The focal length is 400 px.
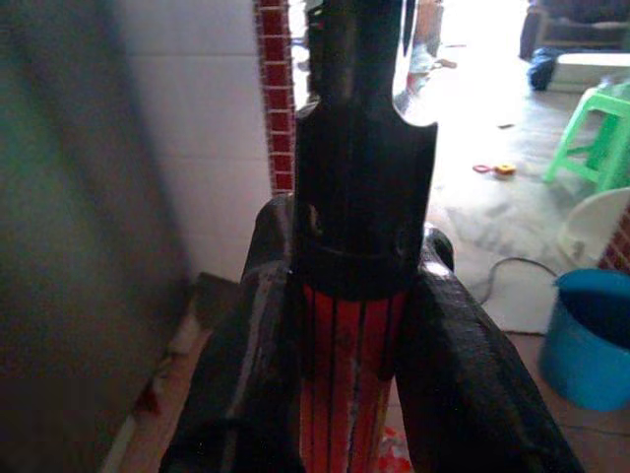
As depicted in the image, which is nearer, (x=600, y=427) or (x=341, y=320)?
(x=341, y=320)

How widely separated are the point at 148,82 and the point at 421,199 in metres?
0.990

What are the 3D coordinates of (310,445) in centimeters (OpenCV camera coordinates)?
(-0.2, 5.3, 10.0)

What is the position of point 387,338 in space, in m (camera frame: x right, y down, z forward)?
(0.013, 0.019, 0.075)

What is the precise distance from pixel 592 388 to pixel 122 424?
102.4cm

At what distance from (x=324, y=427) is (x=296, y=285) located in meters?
0.040

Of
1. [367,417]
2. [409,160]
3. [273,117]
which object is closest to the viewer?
[409,160]

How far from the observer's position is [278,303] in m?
0.067

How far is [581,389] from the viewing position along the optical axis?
0.905 m

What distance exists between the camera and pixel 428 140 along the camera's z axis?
0.061m

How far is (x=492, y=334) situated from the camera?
0.208 ft

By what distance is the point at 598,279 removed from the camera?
0.958 metres

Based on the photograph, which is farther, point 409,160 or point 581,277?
point 581,277

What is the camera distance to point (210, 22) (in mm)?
809

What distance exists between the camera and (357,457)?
0.099 m

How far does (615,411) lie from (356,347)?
3.797ft

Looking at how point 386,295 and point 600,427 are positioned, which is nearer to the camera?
point 386,295

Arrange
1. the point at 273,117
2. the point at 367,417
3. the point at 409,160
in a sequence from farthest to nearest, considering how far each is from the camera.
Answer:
1. the point at 273,117
2. the point at 367,417
3. the point at 409,160

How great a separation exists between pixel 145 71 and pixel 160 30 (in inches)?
4.00

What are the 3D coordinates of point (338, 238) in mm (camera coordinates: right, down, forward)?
(3, 1, 65)

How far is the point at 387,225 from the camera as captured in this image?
6.3 cm

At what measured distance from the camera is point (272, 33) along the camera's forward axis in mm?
790

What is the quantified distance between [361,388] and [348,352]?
0.47 inches
